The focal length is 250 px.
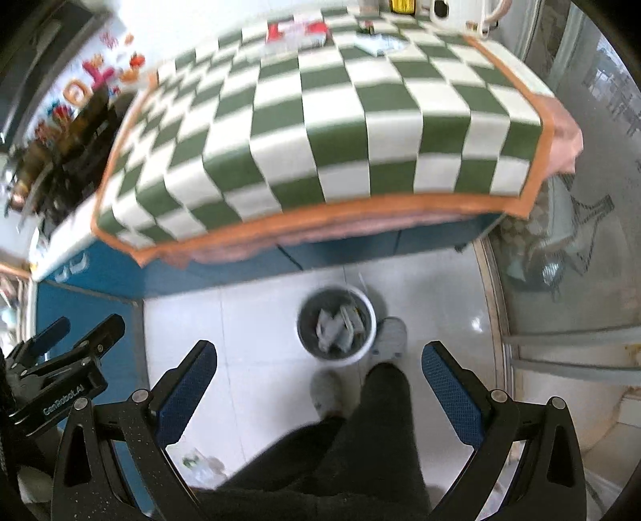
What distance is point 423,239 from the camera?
2.478 feet

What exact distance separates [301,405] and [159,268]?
30.14 inches

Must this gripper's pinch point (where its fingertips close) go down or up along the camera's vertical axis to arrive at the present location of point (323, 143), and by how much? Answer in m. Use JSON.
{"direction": "up", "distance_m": 0.202}

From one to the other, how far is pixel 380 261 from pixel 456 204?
2.057 feet

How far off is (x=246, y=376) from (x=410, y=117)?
1093 millimetres

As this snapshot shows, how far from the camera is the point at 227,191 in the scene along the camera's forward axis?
343 millimetres

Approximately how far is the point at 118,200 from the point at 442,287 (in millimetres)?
1092

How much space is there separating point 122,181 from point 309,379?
3.065 feet

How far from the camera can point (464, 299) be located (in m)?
0.92

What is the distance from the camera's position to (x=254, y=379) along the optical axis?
99.3 centimetres

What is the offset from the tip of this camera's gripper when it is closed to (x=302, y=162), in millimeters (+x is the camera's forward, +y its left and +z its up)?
(182, 25, 187)

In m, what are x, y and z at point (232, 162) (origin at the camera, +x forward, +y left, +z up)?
(0.293, 0.118, 0.149)

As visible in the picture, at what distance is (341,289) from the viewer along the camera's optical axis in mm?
755

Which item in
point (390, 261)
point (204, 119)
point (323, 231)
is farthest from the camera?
point (390, 261)

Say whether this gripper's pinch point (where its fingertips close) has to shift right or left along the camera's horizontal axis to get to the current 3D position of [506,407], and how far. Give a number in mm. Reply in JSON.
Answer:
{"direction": "right", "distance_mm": 64}

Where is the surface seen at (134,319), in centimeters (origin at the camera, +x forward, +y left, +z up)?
(109.6, 105.8, -26.4)

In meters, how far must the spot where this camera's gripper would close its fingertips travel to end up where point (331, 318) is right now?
0.79

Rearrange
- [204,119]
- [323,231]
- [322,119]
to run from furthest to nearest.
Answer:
[323,231] > [204,119] > [322,119]

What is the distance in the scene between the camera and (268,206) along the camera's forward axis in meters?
0.39

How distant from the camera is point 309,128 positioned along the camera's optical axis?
0.877ft

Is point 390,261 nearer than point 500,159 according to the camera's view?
No

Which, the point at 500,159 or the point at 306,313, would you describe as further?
the point at 306,313

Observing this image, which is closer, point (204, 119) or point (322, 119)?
point (322, 119)

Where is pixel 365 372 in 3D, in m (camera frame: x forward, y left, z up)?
(0.920, -0.179, -0.396)

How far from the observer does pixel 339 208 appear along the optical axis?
41.5 cm

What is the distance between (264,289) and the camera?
1.08m

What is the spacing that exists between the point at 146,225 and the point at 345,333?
0.68 meters
